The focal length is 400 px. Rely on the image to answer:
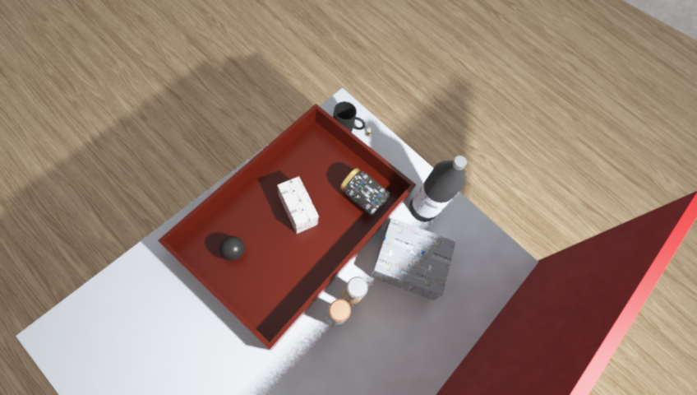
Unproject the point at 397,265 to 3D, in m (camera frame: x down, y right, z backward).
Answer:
(0.181, 0.131, -1.070)

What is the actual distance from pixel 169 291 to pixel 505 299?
0.926 metres

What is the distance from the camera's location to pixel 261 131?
206.1 cm

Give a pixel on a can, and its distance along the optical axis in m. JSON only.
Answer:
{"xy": [354, 290], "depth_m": 0.979}

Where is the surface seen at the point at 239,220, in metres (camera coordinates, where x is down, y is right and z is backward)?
(0.067, -0.312, -1.148)

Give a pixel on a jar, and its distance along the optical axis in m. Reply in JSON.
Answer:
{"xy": [364, 191], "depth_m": 1.138}

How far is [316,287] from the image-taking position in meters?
1.101

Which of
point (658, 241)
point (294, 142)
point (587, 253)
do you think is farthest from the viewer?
point (294, 142)

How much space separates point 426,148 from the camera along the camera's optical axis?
2136 mm

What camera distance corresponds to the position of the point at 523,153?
86.48 inches

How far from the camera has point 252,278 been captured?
1090mm

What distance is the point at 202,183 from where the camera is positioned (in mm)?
1916

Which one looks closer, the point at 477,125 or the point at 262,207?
the point at 262,207

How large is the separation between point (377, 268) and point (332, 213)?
0.747 ft

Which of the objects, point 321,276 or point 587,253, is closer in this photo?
point 587,253

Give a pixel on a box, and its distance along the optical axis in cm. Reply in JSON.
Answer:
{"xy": [297, 205], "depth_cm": 110.6}

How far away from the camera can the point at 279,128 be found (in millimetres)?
2079

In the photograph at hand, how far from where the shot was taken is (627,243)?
2.643ft

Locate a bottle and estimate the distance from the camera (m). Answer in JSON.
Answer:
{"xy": [438, 188], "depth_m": 1.013}

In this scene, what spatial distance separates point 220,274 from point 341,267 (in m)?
0.329
